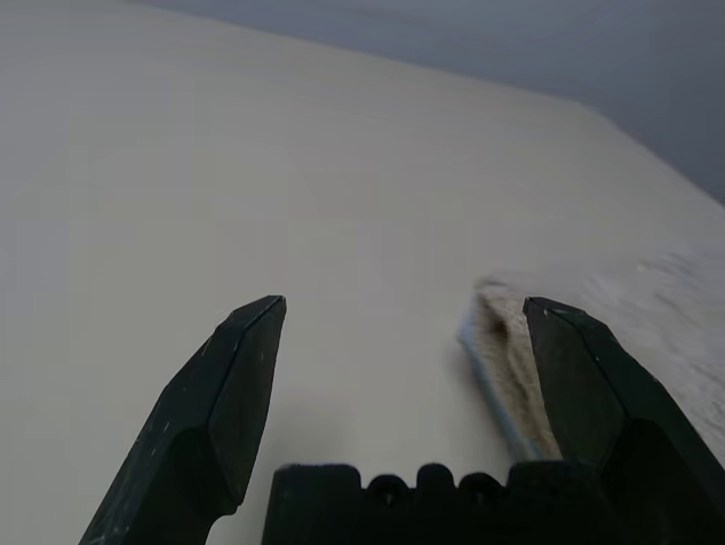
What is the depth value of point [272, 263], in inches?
I'd say 10.1 inches.
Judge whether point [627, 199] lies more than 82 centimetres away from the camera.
No.
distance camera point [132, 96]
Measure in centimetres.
About 43.7 centimetres.
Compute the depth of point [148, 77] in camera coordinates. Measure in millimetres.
Maybe 498 millimetres.
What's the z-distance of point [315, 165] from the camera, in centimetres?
That's 38.9 centimetres.
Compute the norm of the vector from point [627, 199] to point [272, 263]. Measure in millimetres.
Close to 416 millimetres.
